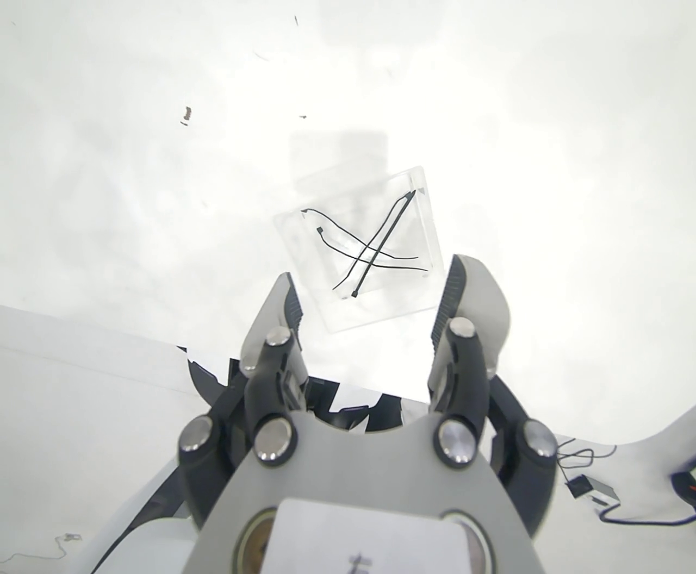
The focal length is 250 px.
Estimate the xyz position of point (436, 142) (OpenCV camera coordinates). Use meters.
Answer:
(0.046, -0.085, 0.164)

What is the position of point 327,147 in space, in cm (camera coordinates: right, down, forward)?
(-2.9, -8.4, 16.7)

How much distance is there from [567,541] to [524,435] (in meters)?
2.770

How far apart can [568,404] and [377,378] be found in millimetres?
205

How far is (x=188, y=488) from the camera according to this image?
0.060 metres

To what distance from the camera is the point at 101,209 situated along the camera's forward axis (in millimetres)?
191

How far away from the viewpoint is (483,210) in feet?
0.592

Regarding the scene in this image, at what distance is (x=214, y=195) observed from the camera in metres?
0.184

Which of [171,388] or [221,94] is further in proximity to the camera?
[171,388]

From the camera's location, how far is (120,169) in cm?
17.8

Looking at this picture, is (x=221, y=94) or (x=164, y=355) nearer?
(x=221, y=94)

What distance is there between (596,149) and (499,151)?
0.205 feet

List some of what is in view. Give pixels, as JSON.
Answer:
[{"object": "shallow clear tray", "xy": [381, 314]}]

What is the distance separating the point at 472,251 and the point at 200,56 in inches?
8.86

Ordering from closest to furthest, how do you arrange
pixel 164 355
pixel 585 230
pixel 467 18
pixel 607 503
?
pixel 467 18, pixel 585 230, pixel 164 355, pixel 607 503

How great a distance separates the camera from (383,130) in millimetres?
162

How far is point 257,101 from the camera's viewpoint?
0.159 m

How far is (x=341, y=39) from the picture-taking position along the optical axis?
0.472 feet
